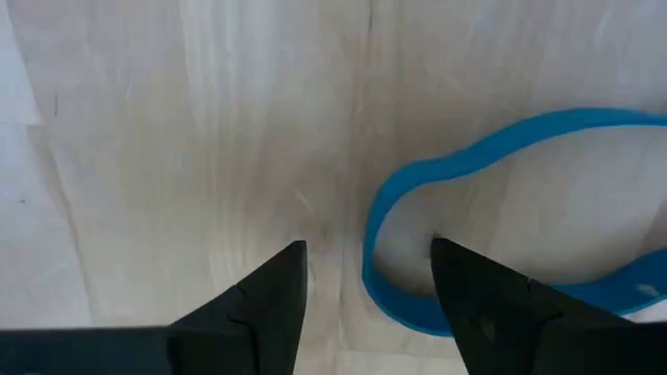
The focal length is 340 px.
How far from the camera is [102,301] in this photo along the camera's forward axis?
0.127 meters

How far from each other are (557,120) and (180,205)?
0.116 meters

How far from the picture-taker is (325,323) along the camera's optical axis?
0.126 meters

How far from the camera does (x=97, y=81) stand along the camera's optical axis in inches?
3.77

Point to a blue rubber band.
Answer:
(490,146)

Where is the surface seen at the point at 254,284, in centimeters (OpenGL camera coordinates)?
(-1.8, -2.1, -7.4)

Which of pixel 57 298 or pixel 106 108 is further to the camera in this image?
pixel 57 298

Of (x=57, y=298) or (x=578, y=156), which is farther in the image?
(x=57, y=298)

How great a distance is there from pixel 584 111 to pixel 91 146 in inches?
5.69

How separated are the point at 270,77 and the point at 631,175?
11.0 cm

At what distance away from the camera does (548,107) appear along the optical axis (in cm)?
9.3

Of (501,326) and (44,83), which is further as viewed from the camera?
(44,83)

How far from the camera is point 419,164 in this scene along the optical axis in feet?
0.330

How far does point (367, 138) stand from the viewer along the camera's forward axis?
0.099 m

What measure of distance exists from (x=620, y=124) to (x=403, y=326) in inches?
3.66

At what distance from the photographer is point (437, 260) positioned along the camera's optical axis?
0.101 metres

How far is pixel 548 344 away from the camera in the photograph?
0.056 meters

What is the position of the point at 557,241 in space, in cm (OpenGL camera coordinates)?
(7.2, -1.6, -10.9)
